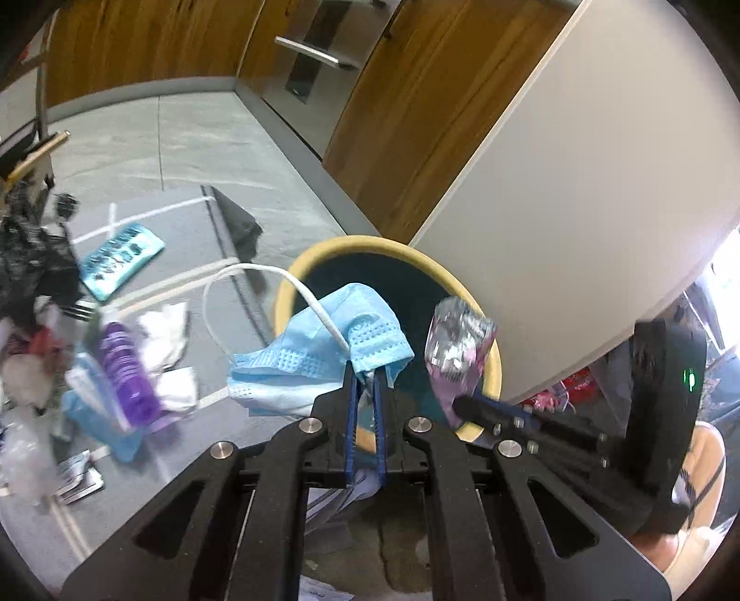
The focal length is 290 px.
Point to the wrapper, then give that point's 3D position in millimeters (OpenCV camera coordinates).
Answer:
(456, 356), at (62, 37, 187)

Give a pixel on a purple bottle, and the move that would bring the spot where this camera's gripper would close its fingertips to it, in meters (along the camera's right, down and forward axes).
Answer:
(127,365), offset (-0.161, 0.008, 0.007)

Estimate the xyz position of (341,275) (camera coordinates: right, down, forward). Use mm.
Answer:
(-31, -33, 342)

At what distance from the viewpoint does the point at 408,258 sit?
1.175ft

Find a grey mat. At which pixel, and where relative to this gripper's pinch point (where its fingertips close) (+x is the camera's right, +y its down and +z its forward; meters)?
(176, 231), offset (-0.217, -0.116, 0.134)

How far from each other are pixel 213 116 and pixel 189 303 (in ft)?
3.789

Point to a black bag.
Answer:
(28, 259)

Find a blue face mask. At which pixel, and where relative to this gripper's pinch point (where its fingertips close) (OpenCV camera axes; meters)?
(319, 365), offset (-0.023, -0.004, 0.005)

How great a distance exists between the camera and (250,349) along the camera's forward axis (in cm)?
23.3

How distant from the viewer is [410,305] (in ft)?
1.295

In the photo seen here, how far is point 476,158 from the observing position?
321 millimetres

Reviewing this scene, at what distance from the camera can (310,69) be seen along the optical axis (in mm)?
651

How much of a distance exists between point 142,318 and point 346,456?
0.232m

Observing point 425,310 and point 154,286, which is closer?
point 154,286

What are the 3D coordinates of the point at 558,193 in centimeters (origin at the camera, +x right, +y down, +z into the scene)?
(22.2, -12.7, 25.7)

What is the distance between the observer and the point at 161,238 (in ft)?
0.825

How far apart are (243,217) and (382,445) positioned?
436 millimetres

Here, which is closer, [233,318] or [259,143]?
[233,318]

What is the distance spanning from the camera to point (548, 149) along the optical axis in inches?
9.68

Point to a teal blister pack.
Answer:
[121,259]

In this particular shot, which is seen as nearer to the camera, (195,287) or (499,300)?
(195,287)

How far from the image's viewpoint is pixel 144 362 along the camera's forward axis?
171 millimetres

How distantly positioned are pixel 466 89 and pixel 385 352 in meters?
0.504
